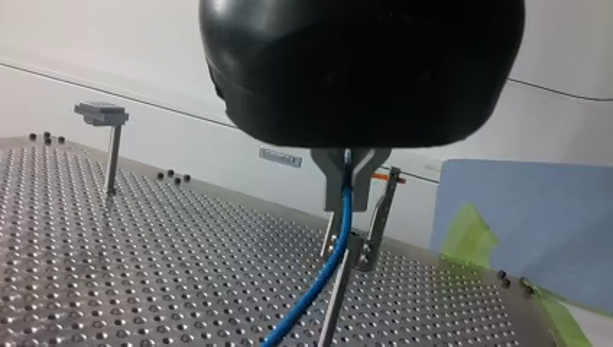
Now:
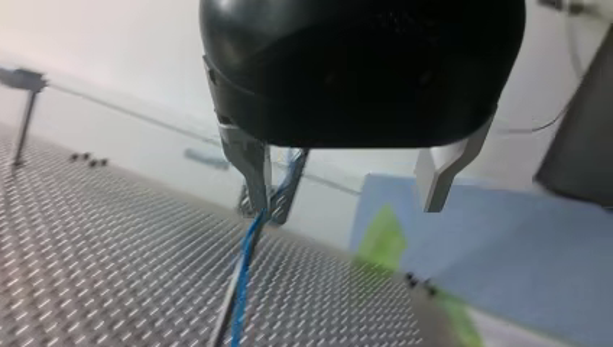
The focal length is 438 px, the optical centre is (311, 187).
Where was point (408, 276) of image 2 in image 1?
[500, 276]
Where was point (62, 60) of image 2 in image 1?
[140, 75]
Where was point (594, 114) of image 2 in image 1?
out of view
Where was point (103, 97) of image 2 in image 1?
[180, 108]
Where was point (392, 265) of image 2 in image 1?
[481, 263]
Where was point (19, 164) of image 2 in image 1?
[112, 192]
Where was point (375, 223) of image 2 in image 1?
[458, 220]
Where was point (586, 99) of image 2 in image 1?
out of view
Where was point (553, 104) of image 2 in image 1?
out of view
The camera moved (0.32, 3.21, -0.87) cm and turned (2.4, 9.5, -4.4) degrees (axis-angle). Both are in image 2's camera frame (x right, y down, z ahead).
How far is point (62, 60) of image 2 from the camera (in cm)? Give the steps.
Same point in image 1: (140, 75)
Lens distortion: small
Corrected for the turn = (140, 75) rotated by (-2.4, -9.5, 4.4) degrees = (62, 69)
Shift in y = 69 − 60 = 9 px, too small to triangulate
Estimated depth ≈ 135.6 cm
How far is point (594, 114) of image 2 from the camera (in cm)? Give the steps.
Same point in image 1: out of view, so can't triangulate
Estimated depth ≈ 111.6 cm
